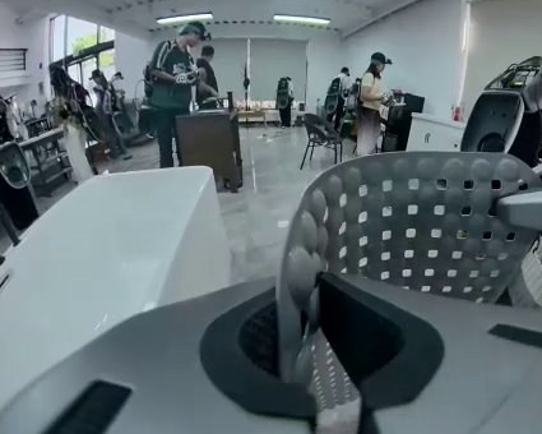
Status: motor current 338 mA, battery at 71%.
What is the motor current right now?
338 mA.
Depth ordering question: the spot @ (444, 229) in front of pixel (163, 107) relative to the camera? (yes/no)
yes
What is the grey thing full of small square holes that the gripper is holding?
It looks like a plastic basket with perforated sides.
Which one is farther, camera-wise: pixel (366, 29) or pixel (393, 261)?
Pixel (366, 29) is deeper.
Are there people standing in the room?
Yes, several people.
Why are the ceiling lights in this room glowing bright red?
They aren't red; they're glowing white.
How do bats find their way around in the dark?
Many bats use echolocation, making calls and listening for the echoes.
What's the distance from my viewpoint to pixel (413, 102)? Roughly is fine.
Maybe 6 ft.
